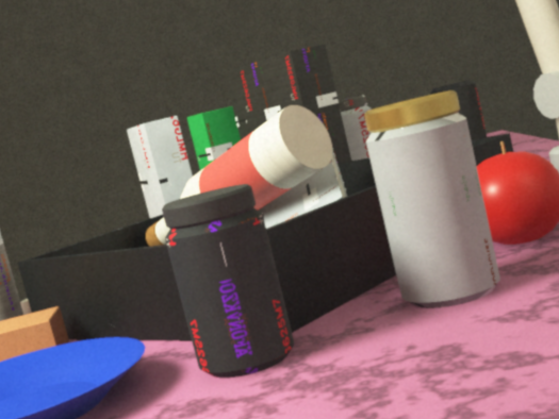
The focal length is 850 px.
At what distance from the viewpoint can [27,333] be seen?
673 mm

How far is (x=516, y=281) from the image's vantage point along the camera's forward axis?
0.589m

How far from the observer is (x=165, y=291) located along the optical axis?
64.5 centimetres

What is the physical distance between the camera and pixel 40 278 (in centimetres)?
75.4

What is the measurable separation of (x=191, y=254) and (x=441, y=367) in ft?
0.529

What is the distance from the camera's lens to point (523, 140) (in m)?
1.487

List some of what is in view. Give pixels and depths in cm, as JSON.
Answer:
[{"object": "bottle", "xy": [264, 162], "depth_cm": 71.1}, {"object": "jar", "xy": [431, 201], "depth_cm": 55.2}, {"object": "plate", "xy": [17, 396], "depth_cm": 58.5}]

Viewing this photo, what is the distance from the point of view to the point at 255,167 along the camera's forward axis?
0.719m

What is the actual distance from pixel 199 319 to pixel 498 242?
11.55 inches

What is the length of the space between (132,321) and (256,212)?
20.5cm

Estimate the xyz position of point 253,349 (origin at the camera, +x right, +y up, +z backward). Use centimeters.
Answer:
(-1.6, -8.5, -51.5)

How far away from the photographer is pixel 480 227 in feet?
1.849

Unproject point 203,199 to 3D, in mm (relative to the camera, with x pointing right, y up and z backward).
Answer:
(-45, 6, -507)

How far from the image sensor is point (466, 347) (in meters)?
0.477

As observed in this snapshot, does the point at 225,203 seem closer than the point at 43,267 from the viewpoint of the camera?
Yes

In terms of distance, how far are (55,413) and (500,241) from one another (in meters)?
0.382
